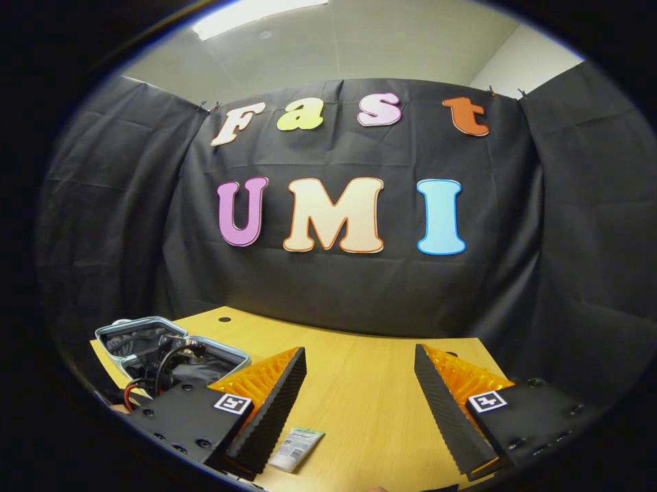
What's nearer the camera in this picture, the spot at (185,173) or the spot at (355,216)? I'd say the spot at (355,216).
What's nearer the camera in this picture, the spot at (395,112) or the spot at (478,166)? I'd say the spot at (478,166).
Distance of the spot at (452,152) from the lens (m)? Roughly 0.686 metres.
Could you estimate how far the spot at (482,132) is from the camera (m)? Its depth is about 0.643 metres.
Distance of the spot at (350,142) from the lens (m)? Estimated at 0.799 metres.
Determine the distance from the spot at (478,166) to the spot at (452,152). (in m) Estimated: 0.124 metres.
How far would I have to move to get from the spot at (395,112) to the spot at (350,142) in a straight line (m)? Best guess: 0.274 metres.
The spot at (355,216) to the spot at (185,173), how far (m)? roughly 1.065 metres
